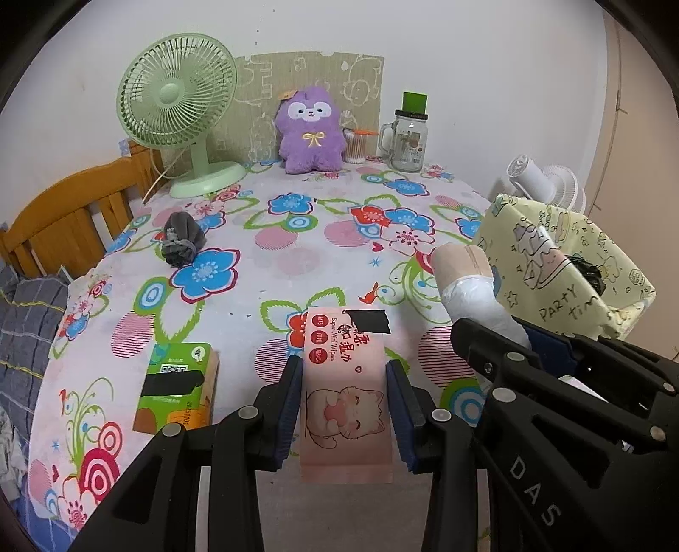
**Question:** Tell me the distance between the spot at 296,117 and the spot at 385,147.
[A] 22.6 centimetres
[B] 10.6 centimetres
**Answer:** A

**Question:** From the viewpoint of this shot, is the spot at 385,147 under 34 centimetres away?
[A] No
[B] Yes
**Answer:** A

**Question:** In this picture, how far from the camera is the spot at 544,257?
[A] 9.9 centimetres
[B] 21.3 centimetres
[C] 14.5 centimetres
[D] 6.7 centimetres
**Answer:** C

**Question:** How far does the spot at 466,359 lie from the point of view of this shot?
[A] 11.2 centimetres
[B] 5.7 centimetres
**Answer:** A

